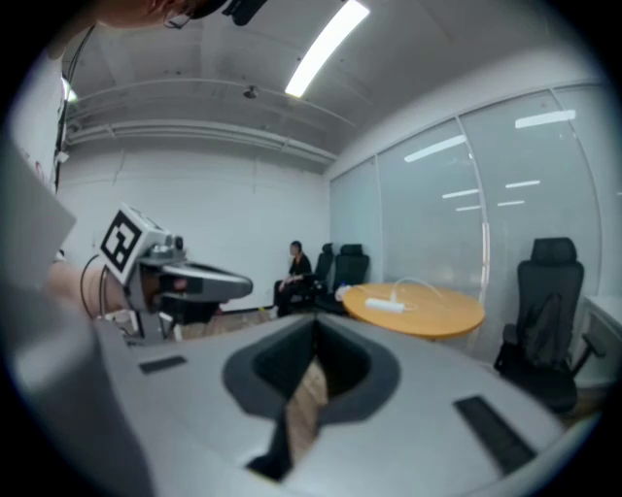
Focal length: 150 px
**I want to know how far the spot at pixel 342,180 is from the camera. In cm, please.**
232.8 centimeters.

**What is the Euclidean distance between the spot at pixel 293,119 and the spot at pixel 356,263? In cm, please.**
283.4 centimeters.

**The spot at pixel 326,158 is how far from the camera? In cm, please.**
244.4 centimeters.

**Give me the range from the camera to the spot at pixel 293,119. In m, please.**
2.283 meters.

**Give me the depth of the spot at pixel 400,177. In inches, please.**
56.5 inches.

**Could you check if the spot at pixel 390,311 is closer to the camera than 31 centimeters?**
No.

